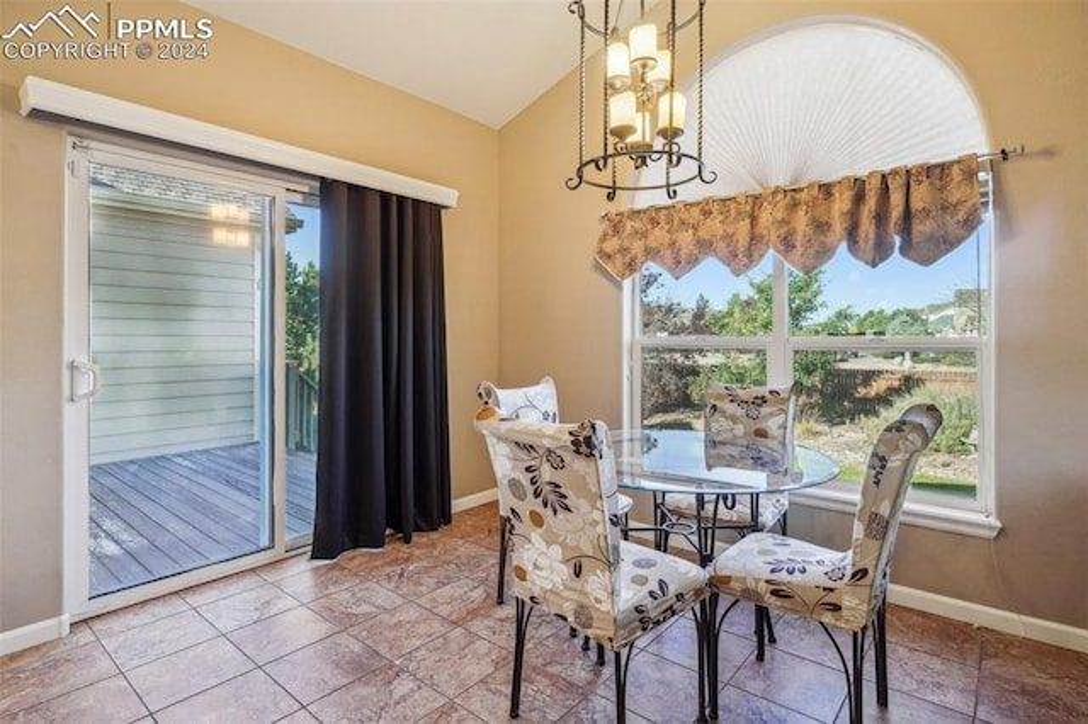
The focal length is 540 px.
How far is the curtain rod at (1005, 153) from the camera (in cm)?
220.9
